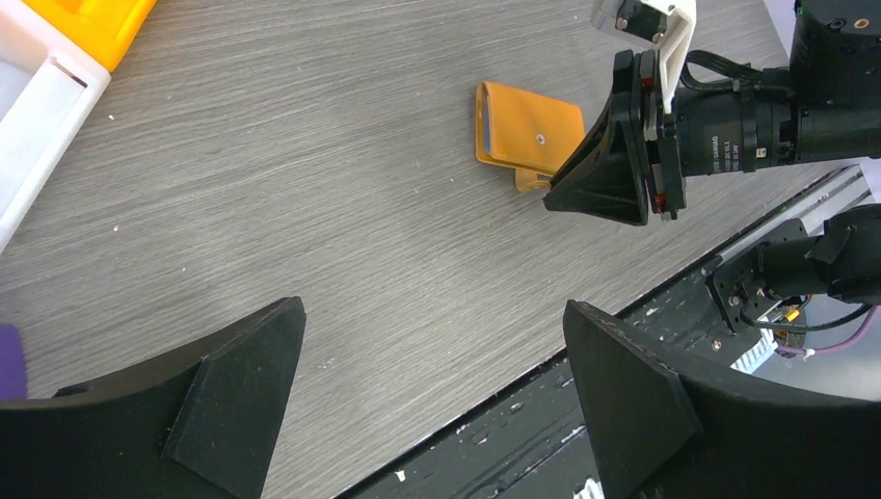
To get my fingers lined up with the orange-tan bifold card holder at (527, 124), which way and how far do I move sideways in mm? -> 80 millimeters to the right
How far does the arm still need to advance before the fingertips are even with the orange-tan bifold card holder at (527, 124) in mm? -> 255 millimeters
